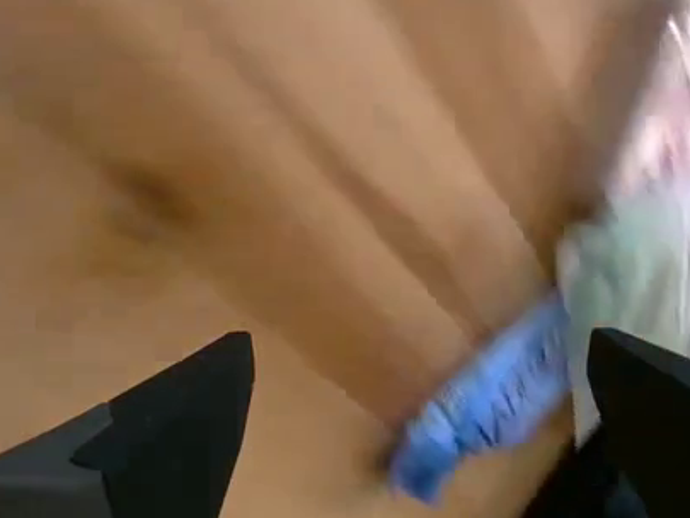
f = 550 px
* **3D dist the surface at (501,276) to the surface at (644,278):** 63 millimeters
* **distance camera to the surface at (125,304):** 142 millimeters
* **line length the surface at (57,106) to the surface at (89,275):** 39 millimeters
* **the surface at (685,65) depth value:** 226 millimeters
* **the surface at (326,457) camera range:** 186 millimeters
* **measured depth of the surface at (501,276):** 210 millimeters
